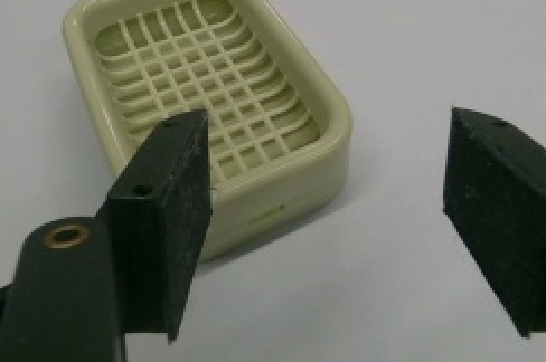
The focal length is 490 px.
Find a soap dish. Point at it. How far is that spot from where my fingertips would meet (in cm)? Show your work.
Where the fingertips would meet: at (319, 150), depth ≈ 11.4 cm
Soap dish: at (209, 94), depth ≈ 19.8 cm
Forward = object depth − fingertip depth = 19.8 − 11.4 = 8.4 cm
Right of the fingertips ≈ -3.7 cm
Down from the fingertips ≈ -1.7 cm
Total distance = √(forward² + right² + down²) = √(8.4² + (-3.7)² + (-1.7)²) = 9.3 cm
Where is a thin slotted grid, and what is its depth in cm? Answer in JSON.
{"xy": [195, 68], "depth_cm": 20.8}
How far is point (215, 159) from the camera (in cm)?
17.9
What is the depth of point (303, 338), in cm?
15.5
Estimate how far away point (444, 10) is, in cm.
26.1
